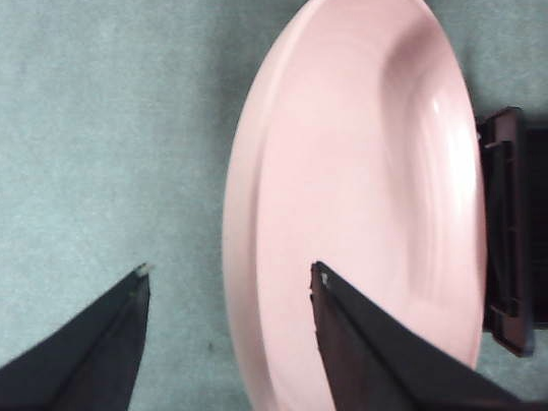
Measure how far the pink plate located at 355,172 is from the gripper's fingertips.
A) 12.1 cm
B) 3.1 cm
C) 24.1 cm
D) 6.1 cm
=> A)
